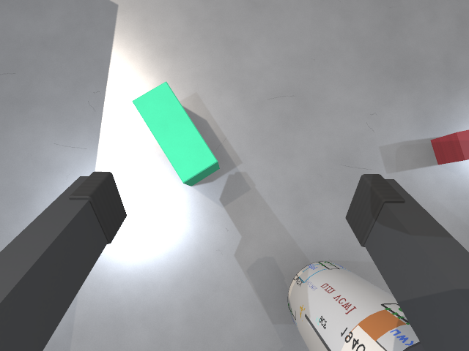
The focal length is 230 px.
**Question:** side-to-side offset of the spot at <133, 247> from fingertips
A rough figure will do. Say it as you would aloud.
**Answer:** Left nine centimetres

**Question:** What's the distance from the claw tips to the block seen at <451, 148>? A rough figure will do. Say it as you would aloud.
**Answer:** Twenty-two centimetres

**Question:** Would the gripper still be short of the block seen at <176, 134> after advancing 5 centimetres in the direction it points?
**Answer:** Yes

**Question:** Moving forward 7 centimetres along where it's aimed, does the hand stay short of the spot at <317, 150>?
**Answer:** Yes

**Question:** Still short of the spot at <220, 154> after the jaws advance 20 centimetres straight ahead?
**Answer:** No

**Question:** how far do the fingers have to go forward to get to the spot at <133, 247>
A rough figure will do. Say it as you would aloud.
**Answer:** Five centimetres

